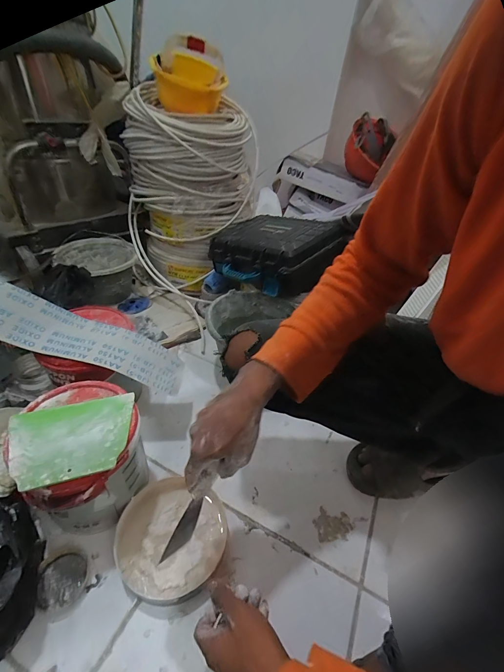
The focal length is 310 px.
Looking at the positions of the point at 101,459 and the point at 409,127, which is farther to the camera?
the point at 409,127

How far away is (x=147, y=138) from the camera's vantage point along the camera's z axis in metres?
0.86

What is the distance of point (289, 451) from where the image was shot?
2.231 feet

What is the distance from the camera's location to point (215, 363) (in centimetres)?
86.7

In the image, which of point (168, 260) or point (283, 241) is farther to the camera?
point (168, 260)

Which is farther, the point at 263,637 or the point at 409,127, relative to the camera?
the point at 409,127

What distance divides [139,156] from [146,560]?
989 mm

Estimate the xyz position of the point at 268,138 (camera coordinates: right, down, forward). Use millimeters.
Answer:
(62, -720, 1120)

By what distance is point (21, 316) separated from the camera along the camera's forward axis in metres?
0.56

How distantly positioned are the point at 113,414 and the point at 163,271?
67.2 centimetres

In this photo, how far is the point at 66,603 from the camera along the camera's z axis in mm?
447

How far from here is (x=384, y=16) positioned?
995mm

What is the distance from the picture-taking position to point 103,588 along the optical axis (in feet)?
1.54

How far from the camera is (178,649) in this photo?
1.402 feet

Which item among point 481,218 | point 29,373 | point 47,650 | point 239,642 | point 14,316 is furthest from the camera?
point 29,373

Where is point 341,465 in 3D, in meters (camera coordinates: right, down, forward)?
(0.192, 0.278, 0.660)

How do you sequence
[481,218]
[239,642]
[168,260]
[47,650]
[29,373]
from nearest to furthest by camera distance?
[481,218] → [239,642] → [47,650] → [29,373] → [168,260]

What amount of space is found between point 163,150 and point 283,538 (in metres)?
0.98

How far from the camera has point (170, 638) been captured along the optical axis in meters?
0.43

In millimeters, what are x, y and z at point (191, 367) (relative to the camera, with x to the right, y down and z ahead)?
(-164, 86, 835)

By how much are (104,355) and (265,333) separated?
1.064ft

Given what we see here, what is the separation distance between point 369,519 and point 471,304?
49.5cm

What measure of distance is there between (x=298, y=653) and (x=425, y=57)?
5.401 feet
